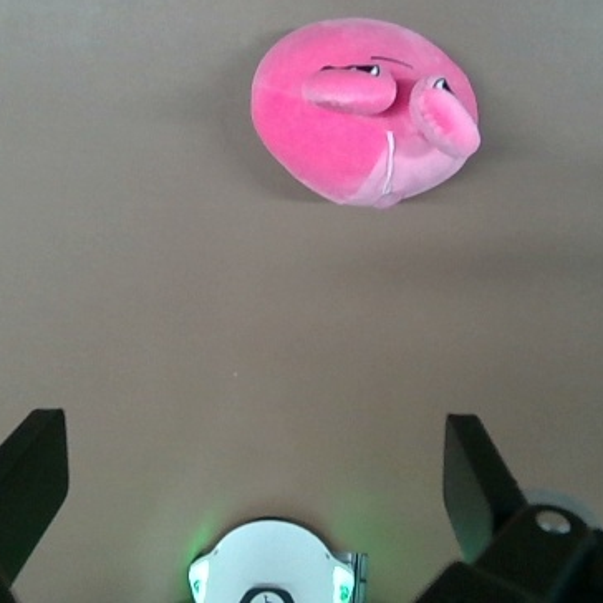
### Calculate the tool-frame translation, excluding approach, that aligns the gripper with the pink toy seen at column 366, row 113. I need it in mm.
56 right and 104 up

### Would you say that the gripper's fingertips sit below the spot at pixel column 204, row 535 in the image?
no

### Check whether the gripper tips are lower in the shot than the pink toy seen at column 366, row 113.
yes

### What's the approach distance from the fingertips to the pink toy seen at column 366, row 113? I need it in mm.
266

